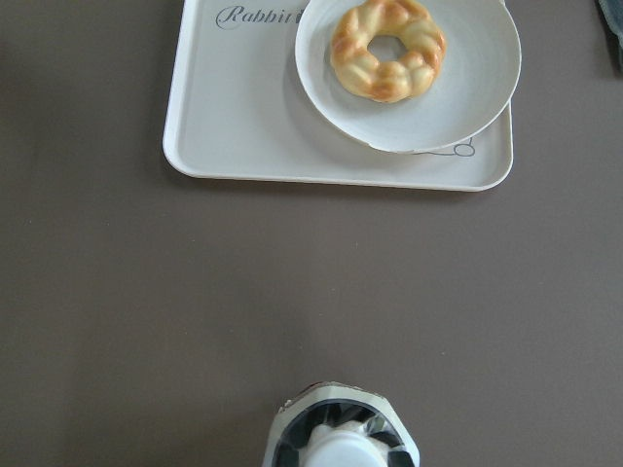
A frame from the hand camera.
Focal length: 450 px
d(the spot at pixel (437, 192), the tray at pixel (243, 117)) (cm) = 18.9
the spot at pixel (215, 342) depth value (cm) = 37.3
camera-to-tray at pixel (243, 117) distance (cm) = 41.9
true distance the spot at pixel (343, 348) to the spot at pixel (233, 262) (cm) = 11.8
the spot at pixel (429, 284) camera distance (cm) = 38.1
